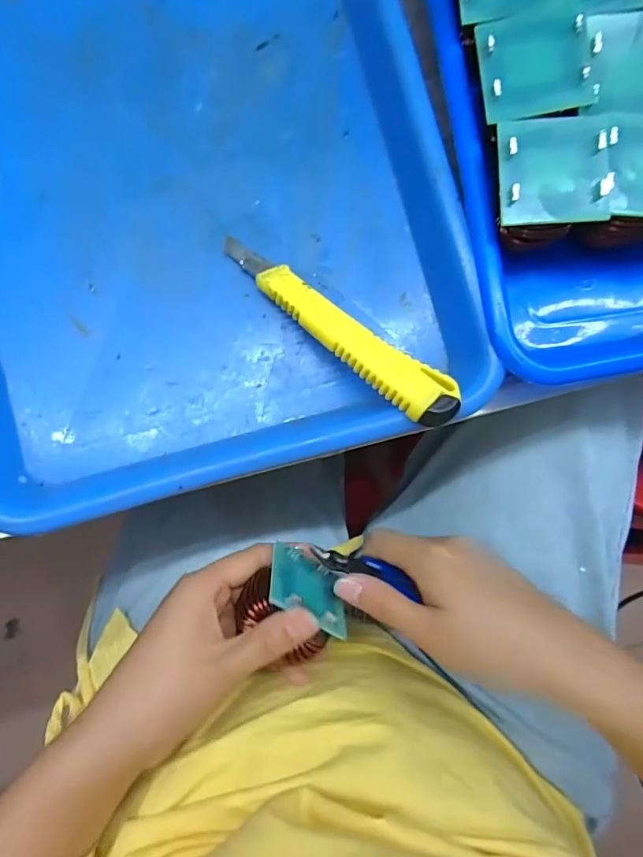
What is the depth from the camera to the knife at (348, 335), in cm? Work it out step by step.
Edges: (224, 252), (458, 410)
Real size parallel to the image plane: about 13.2 cm
Size in the image = sqrt((458 - 224)^2 + (410 - 252)^2) = 282 px
Focal length: about 490 px
Distance = focal length * real size / size in the image = 490 * 13.2 / 282 = 22.9 cm
